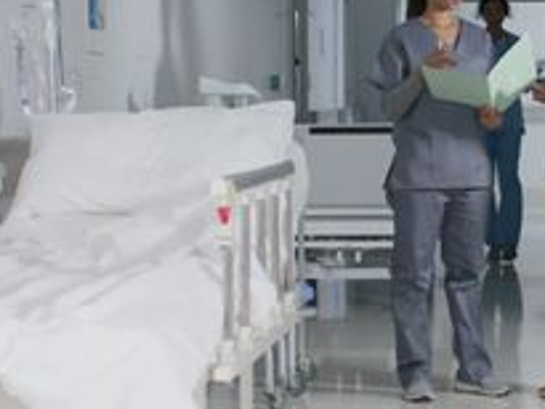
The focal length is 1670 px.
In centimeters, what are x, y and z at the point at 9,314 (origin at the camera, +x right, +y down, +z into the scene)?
(-46, 20, 305)

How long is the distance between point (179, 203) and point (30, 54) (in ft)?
3.84

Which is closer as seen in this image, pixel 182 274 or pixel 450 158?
pixel 182 274

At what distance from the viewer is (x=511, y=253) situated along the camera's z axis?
1098cm

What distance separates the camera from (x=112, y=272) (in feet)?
11.5

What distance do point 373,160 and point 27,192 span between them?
3957mm

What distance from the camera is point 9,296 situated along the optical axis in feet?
10.5

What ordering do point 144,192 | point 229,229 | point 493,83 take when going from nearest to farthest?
point 229,229
point 144,192
point 493,83

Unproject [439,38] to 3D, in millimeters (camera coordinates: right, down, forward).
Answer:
(614, -612, 6134)

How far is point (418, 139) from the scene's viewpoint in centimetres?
613

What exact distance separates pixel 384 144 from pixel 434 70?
2.29 meters

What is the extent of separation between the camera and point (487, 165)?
20.1 feet

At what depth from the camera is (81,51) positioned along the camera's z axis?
5.91 meters

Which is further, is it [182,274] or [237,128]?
[237,128]

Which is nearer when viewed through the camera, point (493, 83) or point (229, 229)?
point (229, 229)

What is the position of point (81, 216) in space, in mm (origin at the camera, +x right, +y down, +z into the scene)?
(-453, 28, 4074)

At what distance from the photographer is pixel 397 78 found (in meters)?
6.13

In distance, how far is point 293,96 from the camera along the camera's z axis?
479 inches

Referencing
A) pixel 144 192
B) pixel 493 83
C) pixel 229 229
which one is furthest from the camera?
pixel 493 83

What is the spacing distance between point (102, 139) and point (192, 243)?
54cm

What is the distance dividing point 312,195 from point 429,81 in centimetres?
225

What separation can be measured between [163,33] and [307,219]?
1146 millimetres

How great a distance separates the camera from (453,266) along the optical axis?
6.27m
